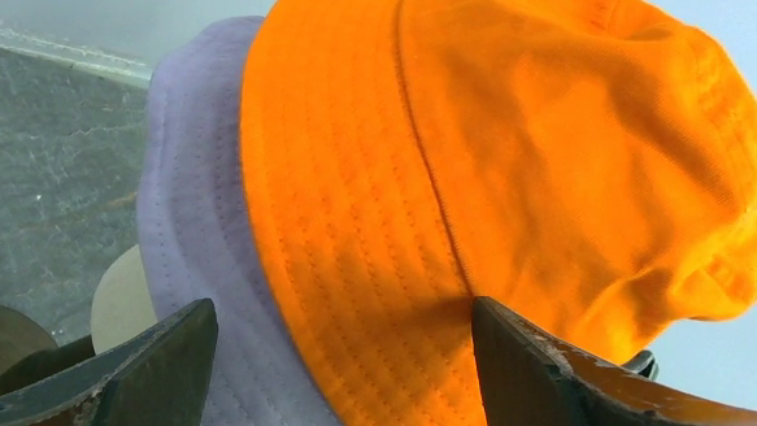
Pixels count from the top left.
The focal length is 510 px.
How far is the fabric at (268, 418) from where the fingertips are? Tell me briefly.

I estimate 1.6 in.

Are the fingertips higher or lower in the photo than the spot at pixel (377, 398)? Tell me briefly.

The fingertips are higher in the photo.

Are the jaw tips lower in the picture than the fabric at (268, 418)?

No.

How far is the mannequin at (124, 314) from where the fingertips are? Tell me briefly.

I estimate 5.3 in.

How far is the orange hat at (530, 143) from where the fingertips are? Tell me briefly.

I estimate 2.8 in.

